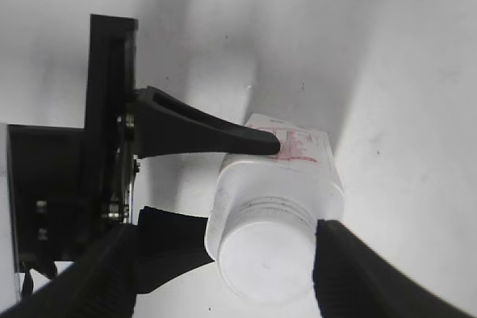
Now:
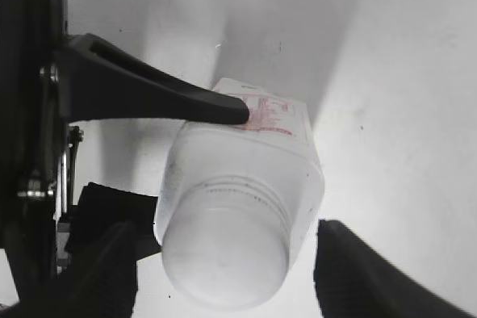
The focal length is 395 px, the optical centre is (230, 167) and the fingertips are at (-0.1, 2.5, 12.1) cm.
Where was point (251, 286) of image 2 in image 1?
[287, 285]
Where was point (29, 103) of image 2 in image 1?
[109, 144]
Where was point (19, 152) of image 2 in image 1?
[101, 181]
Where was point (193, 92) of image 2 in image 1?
[233, 129]
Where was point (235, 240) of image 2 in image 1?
[274, 248]
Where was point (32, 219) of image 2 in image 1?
[106, 237]
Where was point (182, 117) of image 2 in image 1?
[225, 150]
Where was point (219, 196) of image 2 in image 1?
[260, 213]
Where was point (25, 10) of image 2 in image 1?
[108, 73]
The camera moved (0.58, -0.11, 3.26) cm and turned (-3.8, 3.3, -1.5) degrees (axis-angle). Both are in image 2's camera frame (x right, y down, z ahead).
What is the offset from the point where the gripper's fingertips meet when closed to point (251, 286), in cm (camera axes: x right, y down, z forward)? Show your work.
In image 1: (287, 285)
Lens distortion: small
Without the rotation = (287, 285) rotated by (3.8, -3.3, 1.5) degrees = (260, 257)
Disparity in y = 257 - 286 = -29 px
Pixels from centre = 257 - 167 = 90 px
Depth = (focal length * move down - pixels from centre * move ahead) / disparity = (395 * (-0.11) - 90 * 3.26) / (-29) = (-43.45 - 293.4) / (-29) = -336.85 / (-29) = 11.6 cm
Right of the camera = (x - centre x) * depth / focal length = (251 - 230) * 11.6 / 395 = 0.6 cm
Down from the camera = (y - centre y) * depth / focal length = (286 - 167) * 11.6 / 395 = 3.5 cm
From the fingertips = (right, down, depth) - fingertips = (0.6, 3.5, 11.6) - (-0.1, 2.5, 12.1) = (0.7, 1.0, -0.5) cm
Would closing now pinch that exact spot? yes
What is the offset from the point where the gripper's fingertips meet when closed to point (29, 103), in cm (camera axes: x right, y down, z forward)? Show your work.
In image 1: (109, 144)
Lens distortion: small
Without the rotation = (109, 144) rotated by (3.8, -3.3, 1.5) degrees = (84, 113)
Disparity in x = 84 - 29 = 55 px
Pixels from centre = 84 - 230 = -146 px
Depth = (focal length * move right - pixels from centre * move ahead) / disparity = (395 * 0.58 - (-146) * 3.26) / 55 = (229.1 - (-475.96)) / 55 = 705.06 / 55 = 12.8 cm
Right of the camera = (x - centre x) * depth / focal length = (29 - 230) * 12.8 / 395 = -6.5 cm
Down from the camera = (y - centre y) * depth / focal length = (103 - 167) * 12.8 / 395 = -2.1 cm
From the fingertips = (right, down, depth) - fingertips = (-6.5, -2.1, 12.8) - (-0.1, 2.5, 12.1) = (-6.4, -4.6, 0.7) cm
Would closing now pinch that exact spot? no
